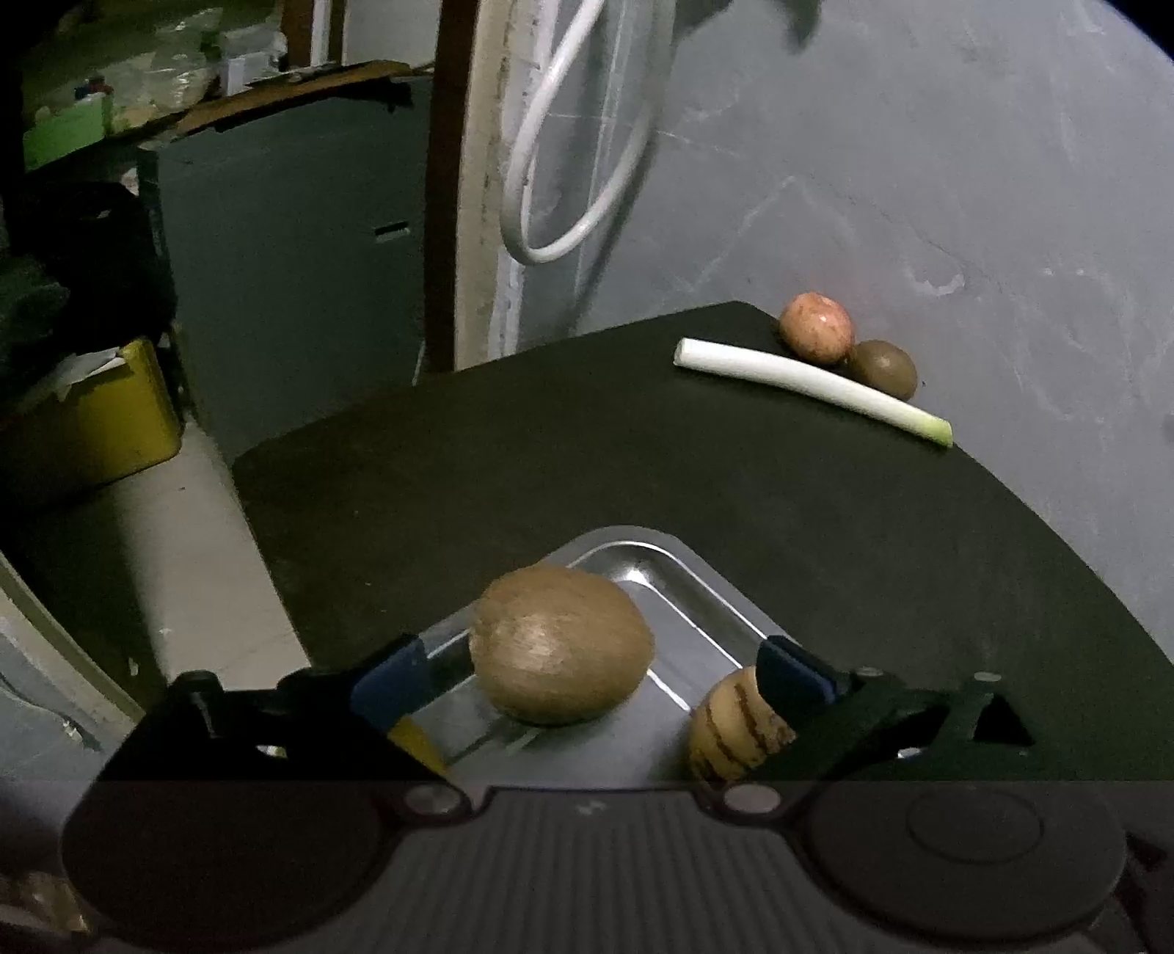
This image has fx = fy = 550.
Q: Does the brown kiwi at (562, 646) measure less than 9 centimeters from side to side?
A: yes
Q: how far between the white leek stalk at (808, 386) and the pink-orange fruit at (817, 327)
A: The distance of the white leek stalk at (808, 386) from the pink-orange fruit at (817, 327) is about 7.2 centimeters.
